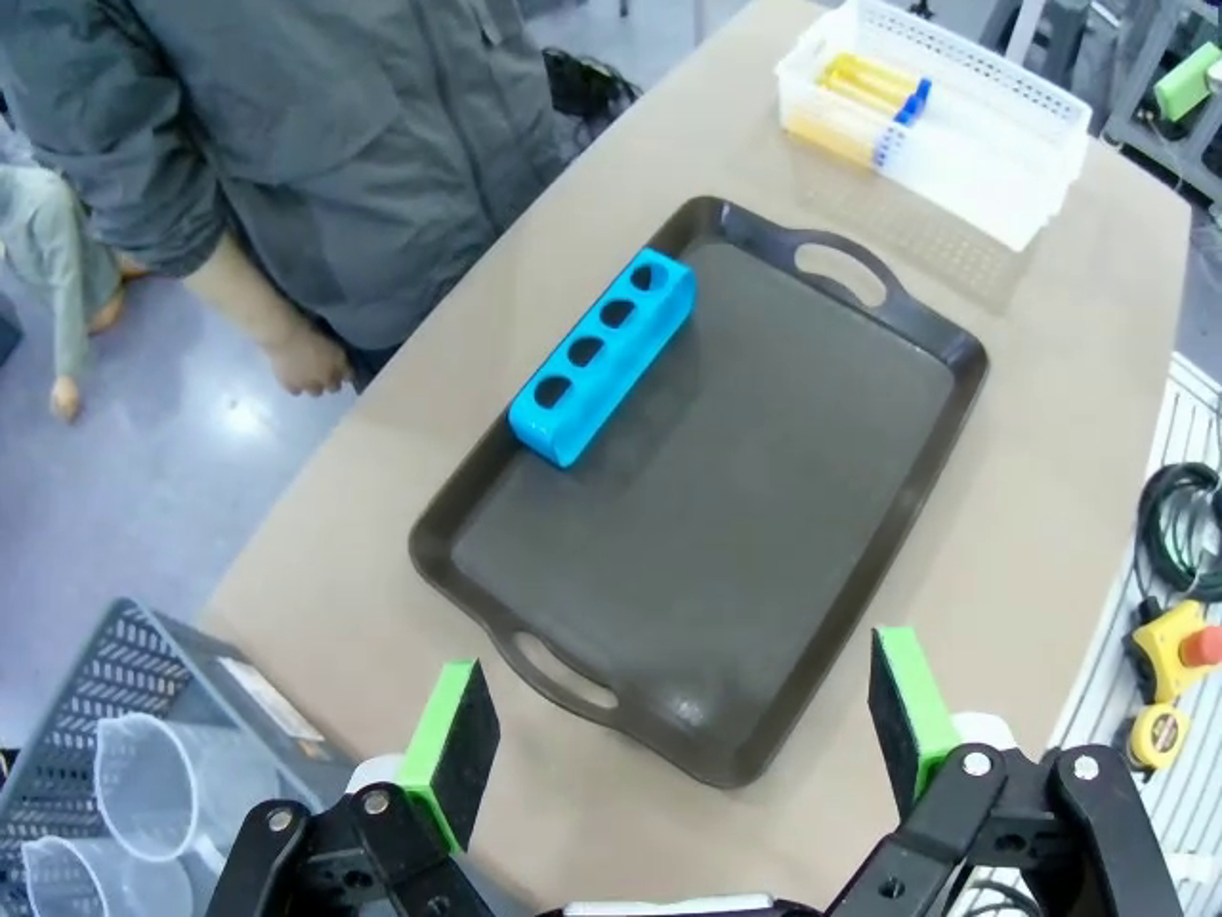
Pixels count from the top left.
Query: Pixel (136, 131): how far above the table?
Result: roughly 24.3cm
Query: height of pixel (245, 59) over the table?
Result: roughly 24.2cm
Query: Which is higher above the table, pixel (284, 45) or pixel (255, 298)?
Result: pixel (284, 45)
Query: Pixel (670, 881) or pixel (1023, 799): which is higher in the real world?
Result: pixel (1023, 799)
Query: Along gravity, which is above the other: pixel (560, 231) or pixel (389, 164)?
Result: pixel (389, 164)
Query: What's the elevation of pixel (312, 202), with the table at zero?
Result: roughly 9.8cm
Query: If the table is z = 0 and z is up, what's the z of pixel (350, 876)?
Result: roughly 37.4cm
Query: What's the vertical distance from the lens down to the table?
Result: roughly 47.4cm
